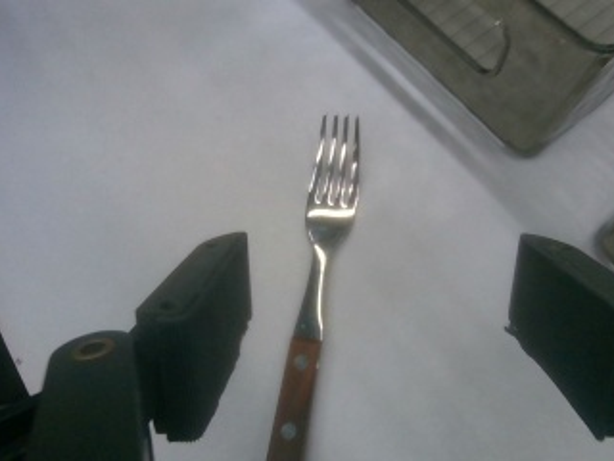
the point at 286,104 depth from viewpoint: 228 millimeters
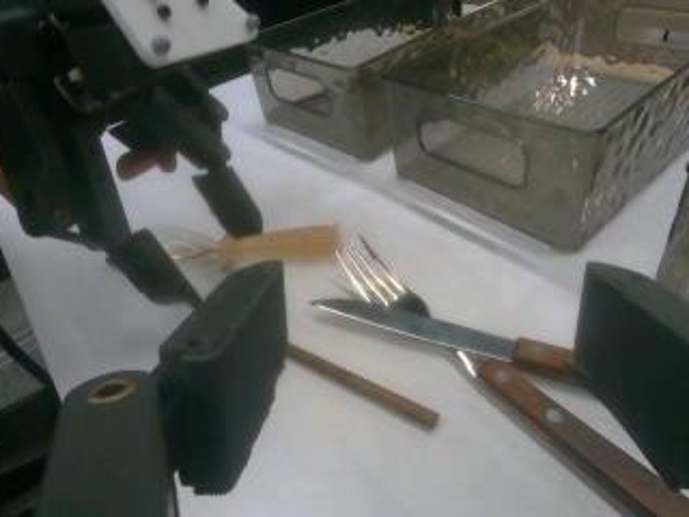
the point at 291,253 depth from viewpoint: 296 millimeters
